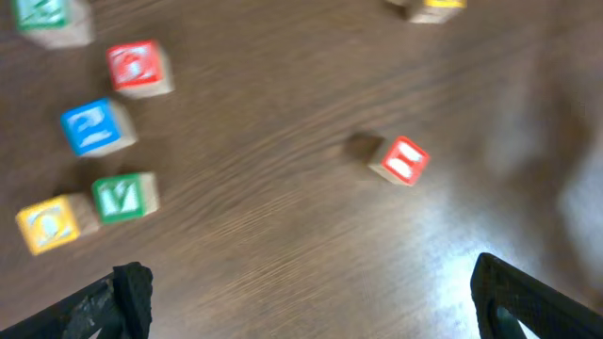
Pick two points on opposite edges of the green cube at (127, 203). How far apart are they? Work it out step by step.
True size ≈ 3.2 cm
Endpoints: (122, 175), (130, 219)
Size in pixels = √((130 - 122)² + (219 - 175)²) = 45 px
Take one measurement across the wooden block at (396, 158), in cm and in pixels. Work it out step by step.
True size ≈ 4.2 cm
Endpoints: (380, 147), (419, 174)
Size in pixels = √((419 - 380)² + (174 - 147)²) = 47 px
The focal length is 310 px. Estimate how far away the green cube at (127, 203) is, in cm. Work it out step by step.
Depth = focal length × true size / size in pixels = 310 × 3.2 / 45 = 22.0 cm
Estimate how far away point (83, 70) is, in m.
0.237
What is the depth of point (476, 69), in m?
0.285
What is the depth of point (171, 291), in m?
0.247
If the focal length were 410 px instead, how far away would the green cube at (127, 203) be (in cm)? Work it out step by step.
Depth = focal length × true size / size in pixels = 410 × 3.2 / 45 = 29.2 cm
